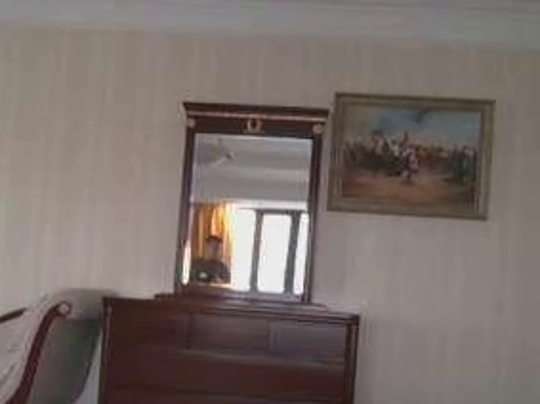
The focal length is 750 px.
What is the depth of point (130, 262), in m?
3.71
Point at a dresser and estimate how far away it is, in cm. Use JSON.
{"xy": [205, 355], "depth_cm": 324.4}
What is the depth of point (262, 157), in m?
3.66
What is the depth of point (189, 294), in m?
3.65
